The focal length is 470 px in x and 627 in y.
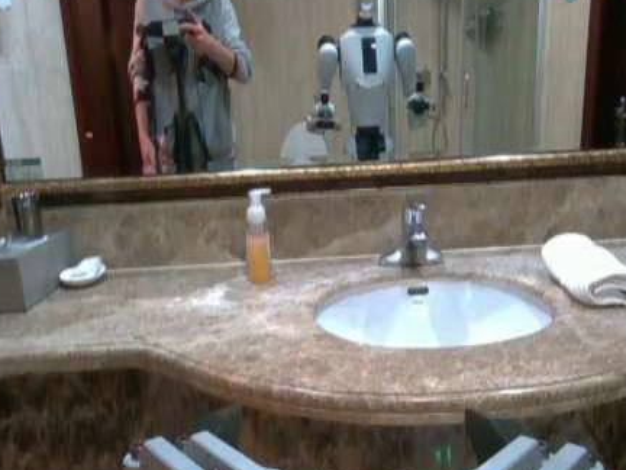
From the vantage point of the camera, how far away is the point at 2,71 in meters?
1.365

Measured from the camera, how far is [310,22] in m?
3.366

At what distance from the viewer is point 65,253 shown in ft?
3.759

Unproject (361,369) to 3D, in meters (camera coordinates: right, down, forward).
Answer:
(0.074, 0.152, 0.703)

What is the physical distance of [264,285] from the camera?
103.3cm

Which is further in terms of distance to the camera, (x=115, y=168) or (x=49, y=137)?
(x=115, y=168)

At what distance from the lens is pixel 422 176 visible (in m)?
1.121

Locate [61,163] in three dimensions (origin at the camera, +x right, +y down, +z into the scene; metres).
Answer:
(-0.849, -0.180, 1.622)

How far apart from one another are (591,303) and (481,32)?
2.776 metres

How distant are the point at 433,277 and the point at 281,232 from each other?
0.374 metres

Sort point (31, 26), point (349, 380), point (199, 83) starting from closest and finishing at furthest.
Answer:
1. point (349, 380)
2. point (31, 26)
3. point (199, 83)

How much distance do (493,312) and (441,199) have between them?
293 mm

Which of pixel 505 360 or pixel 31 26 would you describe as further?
pixel 31 26

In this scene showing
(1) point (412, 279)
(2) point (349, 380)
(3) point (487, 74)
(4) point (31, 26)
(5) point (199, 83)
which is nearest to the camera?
(2) point (349, 380)

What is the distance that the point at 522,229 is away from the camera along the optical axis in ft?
3.722

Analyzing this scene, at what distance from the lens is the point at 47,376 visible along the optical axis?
869 millimetres

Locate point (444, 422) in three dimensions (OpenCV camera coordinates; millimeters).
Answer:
(180, 193, 629)

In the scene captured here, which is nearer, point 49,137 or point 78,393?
point 78,393

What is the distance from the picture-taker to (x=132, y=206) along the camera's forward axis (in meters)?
1.159

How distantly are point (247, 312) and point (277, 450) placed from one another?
0.794 ft

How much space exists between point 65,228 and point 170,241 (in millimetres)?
255

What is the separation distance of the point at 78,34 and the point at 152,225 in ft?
4.693

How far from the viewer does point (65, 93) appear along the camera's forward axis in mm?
1625
